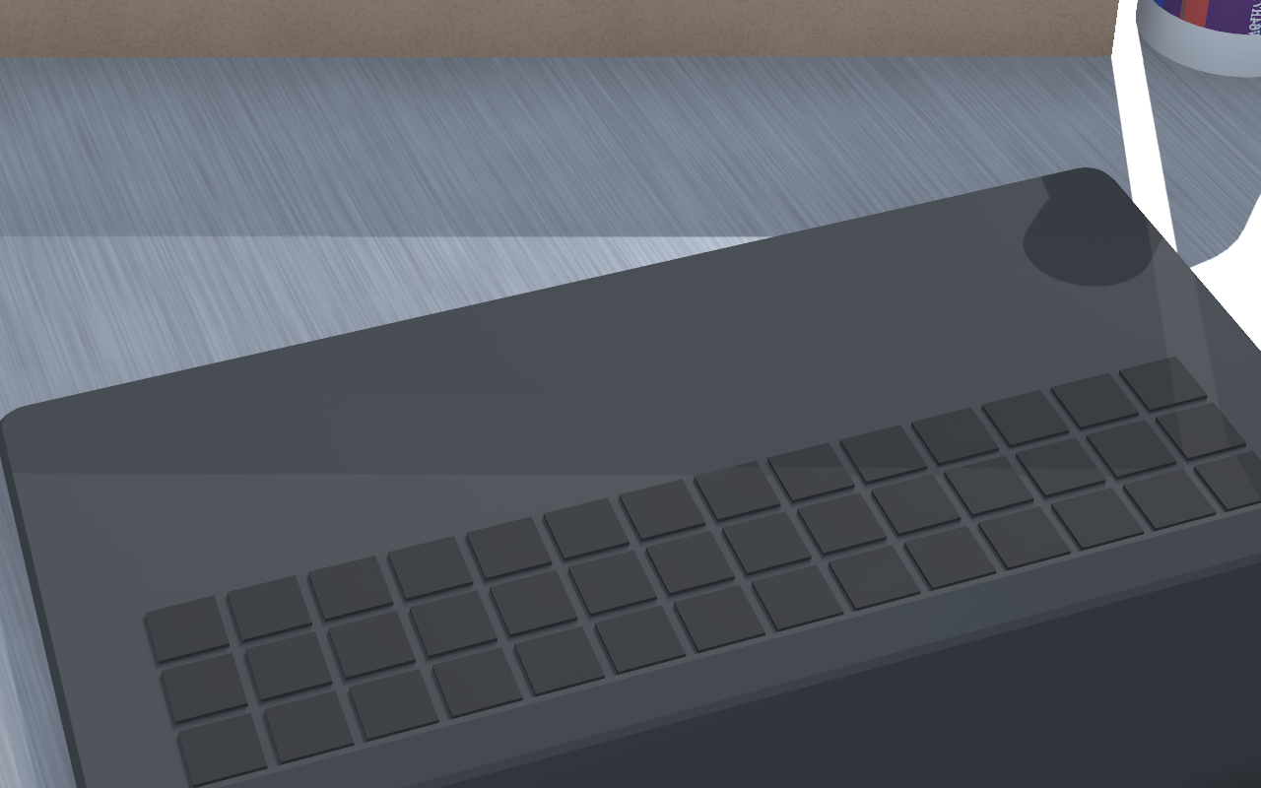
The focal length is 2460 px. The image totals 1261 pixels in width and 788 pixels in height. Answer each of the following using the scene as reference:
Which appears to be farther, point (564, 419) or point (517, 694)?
point (564, 419)

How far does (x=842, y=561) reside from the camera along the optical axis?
568 millimetres

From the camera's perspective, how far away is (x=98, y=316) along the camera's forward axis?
661 mm

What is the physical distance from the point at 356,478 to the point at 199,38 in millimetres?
215

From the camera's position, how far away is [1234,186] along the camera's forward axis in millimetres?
699

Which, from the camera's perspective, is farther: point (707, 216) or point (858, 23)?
point (858, 23)

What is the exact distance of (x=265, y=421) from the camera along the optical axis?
61.0 cm

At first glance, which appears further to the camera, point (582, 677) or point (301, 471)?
point (301, 471)

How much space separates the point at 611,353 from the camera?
0.628 meters

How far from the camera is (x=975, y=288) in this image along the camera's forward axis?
646 mm

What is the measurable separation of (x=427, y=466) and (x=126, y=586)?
0.255 feet

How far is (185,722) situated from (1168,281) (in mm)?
282

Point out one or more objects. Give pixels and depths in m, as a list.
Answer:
- laptop (686, 527): 0.578 m

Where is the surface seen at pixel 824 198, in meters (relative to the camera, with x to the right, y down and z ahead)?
(0.055, -0.055, 0.697)

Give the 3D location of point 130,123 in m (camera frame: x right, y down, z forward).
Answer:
(-0.148, -0.080, 0.730)

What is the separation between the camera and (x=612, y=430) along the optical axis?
0.606m

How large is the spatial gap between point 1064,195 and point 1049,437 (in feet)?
0.332

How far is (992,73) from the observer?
29.31 inches
